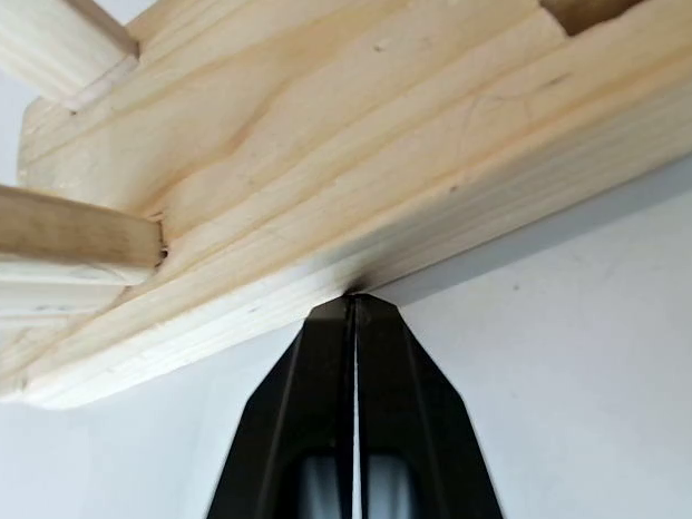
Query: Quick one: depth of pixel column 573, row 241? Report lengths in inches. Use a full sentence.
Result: Looking through the camera, pixel column 573, row 241 is about 3.6 inches away.
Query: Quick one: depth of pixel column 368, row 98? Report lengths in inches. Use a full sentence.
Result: Looking through the camera, pixel column 368, row 98 is about 3.2 inches away.
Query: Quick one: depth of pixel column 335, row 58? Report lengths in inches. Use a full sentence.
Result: Looking through the camera, pixel column 335, row 58 is about 3.5 inches away.
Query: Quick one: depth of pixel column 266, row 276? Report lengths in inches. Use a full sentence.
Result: Looking through the camera, pixel column 266, row 276 is about 3.1 inches away.
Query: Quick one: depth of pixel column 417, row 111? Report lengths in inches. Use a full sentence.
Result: Looking through the camera, pixel column 417, row 111 is about 2.9 inches away.
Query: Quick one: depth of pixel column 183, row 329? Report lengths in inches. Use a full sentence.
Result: Looking through the camera, pixel column 183, row 329 is about 3.8 inches away.
